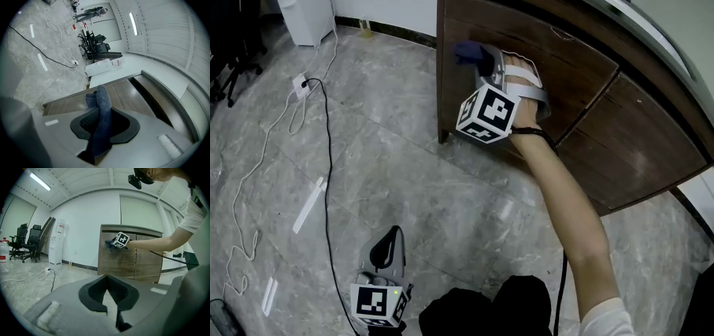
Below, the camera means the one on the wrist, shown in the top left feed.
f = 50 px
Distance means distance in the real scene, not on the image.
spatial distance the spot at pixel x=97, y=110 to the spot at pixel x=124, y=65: 1.75 meters
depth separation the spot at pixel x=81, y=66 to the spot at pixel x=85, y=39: 0.36 meters
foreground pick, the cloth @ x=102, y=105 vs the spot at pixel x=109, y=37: the cloth @ x=102, y=105
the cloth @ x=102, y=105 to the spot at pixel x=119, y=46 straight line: 4.03 meters
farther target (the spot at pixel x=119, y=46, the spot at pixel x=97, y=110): the spot at pixel x=119, y=46
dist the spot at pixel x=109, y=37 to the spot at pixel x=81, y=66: 3.16 meters
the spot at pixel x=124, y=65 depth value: 1.58 meters
